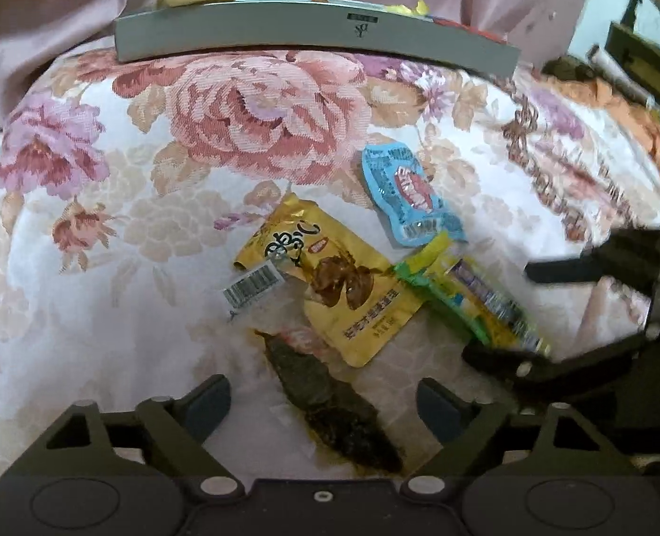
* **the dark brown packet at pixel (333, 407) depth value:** 14 centimetres
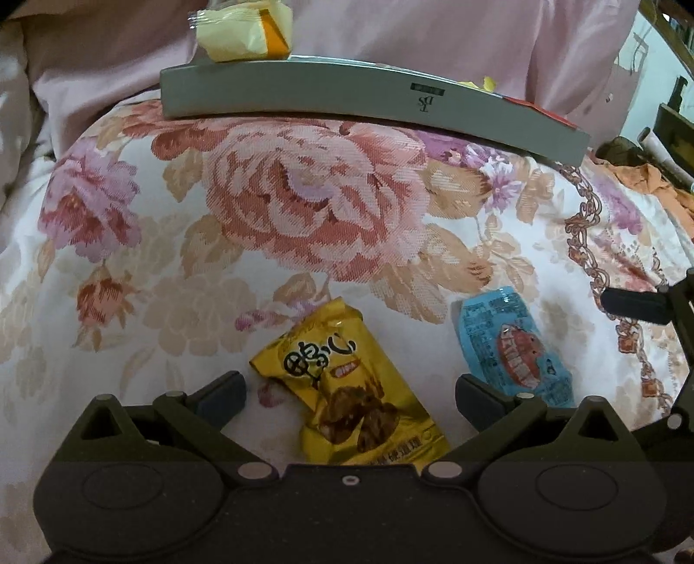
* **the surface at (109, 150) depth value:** 16 centimetres
